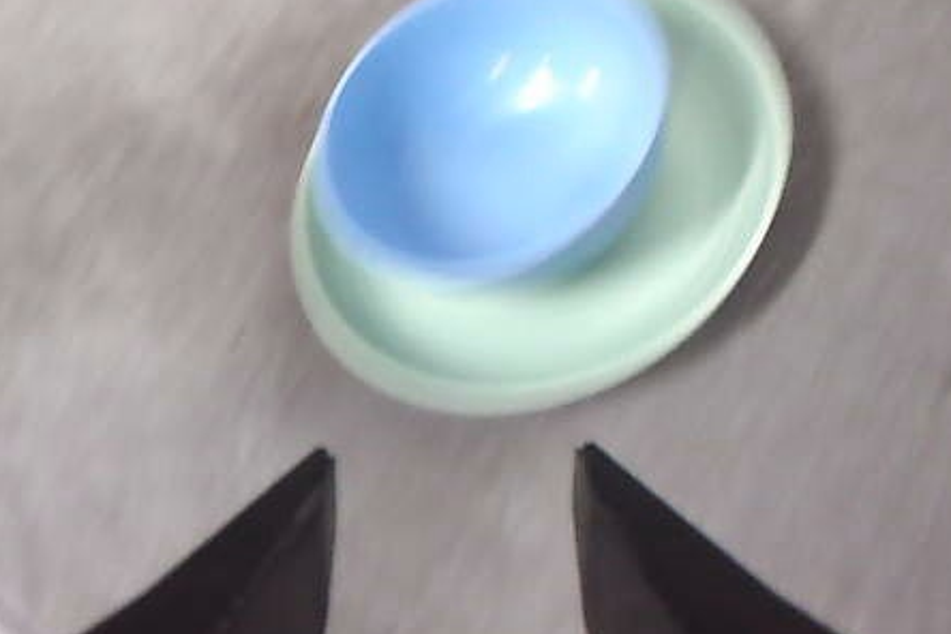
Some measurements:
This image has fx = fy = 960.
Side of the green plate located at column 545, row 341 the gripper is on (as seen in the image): left
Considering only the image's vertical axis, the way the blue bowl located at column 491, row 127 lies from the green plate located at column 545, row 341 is up.
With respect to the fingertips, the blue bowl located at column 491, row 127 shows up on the right side of the frame.
